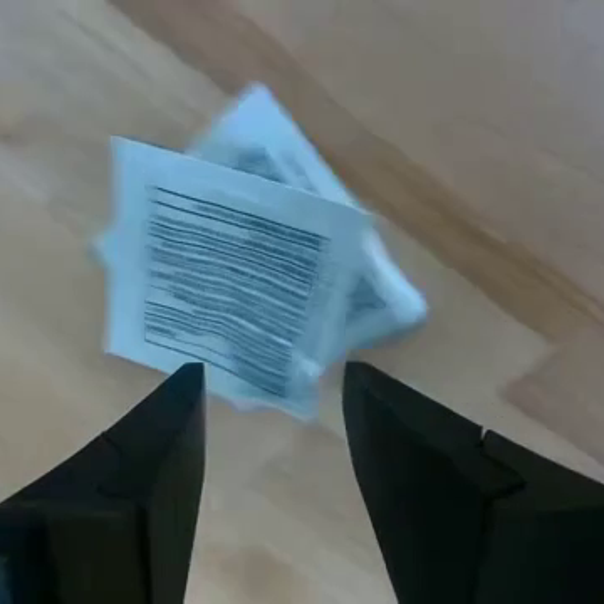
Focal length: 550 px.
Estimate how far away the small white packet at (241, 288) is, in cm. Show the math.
Physical size: about 5.0 cm
Endpoints: (108, 249), (343, 319)
Size in pixels = sqrt((343 - 108)^2 + (319 - 249)^2) = 245 px
Distance from the camera = focal length * physical size / size in pixels = 550 * 5.0 / 245 = 11.2 cm
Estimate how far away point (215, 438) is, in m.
0.13
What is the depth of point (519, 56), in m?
0.08
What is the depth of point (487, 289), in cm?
9.3
